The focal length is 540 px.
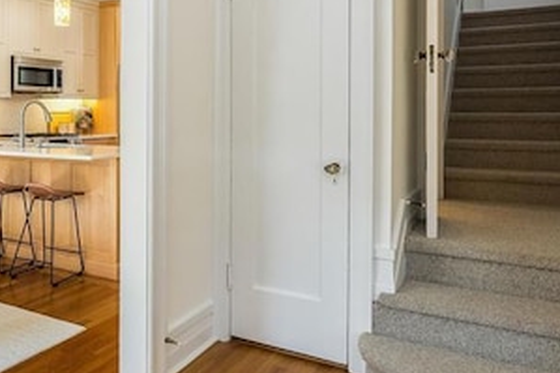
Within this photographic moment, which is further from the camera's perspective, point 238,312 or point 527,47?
point 527,47

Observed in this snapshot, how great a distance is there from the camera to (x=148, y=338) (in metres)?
2.53

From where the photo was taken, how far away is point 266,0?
2827 mm

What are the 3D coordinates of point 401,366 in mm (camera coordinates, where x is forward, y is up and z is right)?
(2524, -729, 474)

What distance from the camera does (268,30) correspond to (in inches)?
112

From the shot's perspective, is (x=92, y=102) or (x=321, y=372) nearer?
(x=321, y=372)

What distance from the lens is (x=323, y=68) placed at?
2.76 m

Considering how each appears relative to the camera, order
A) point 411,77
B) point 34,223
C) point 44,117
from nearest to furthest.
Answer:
point 411,77
point 34,223
point 44,117

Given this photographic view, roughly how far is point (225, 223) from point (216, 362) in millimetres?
700

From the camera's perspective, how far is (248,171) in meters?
2.99

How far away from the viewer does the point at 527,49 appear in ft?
16.5

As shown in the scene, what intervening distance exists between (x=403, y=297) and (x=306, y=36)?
4.36 ft

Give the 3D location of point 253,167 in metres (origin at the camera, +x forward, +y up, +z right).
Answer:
(2.98, 0.11, -0.16)

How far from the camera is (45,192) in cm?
380

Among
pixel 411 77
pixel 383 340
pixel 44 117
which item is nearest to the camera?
pixel 383 340

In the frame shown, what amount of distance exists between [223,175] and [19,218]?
2.38 meters

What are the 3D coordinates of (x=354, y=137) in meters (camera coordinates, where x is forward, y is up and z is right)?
(2.73, 0.25, 0.34)

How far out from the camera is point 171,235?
2647 millimetres

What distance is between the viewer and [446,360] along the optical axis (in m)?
2.57

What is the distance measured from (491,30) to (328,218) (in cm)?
344

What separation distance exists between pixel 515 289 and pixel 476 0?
408 cm

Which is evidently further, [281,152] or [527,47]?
[527,47]

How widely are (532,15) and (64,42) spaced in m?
5.16
